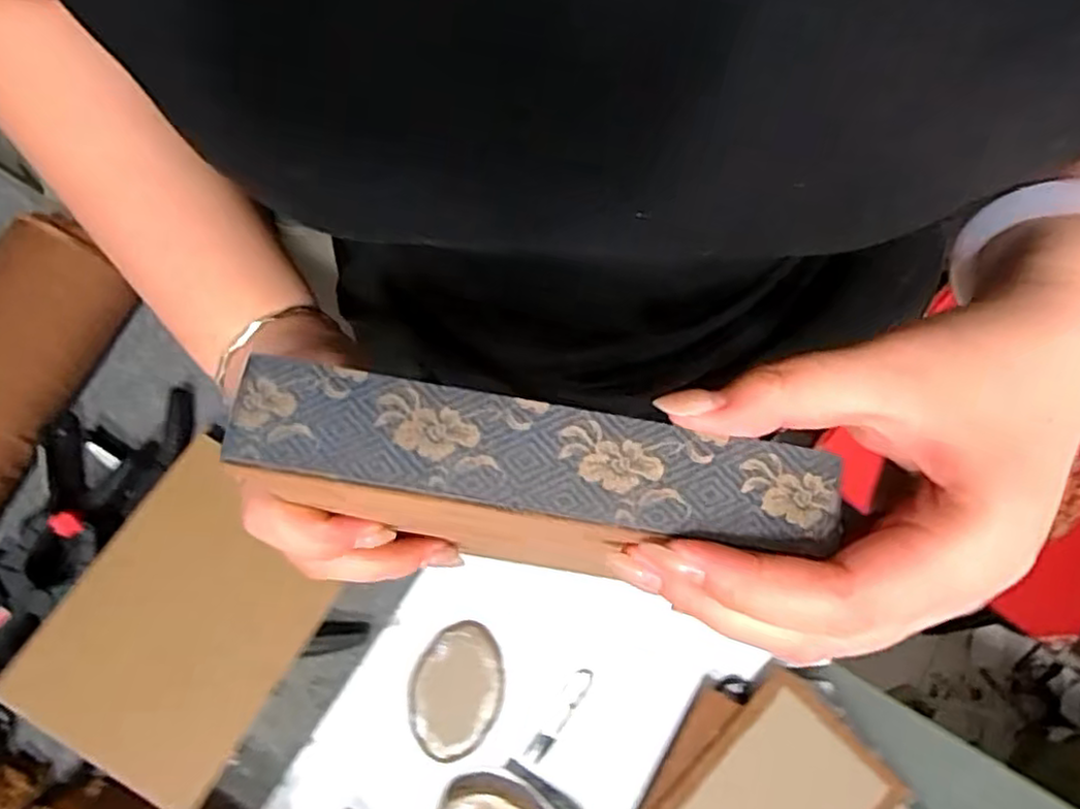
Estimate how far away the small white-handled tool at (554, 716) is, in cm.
69.2
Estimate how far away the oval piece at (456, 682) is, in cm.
70.3
